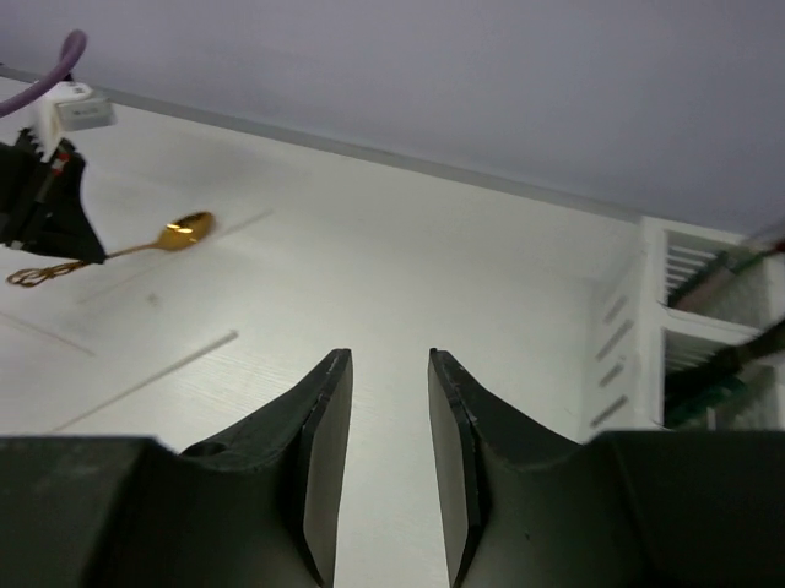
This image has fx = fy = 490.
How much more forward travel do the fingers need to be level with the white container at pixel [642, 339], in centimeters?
12.0 centimeters
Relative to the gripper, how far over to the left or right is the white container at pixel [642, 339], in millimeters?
right by 182 millimeters
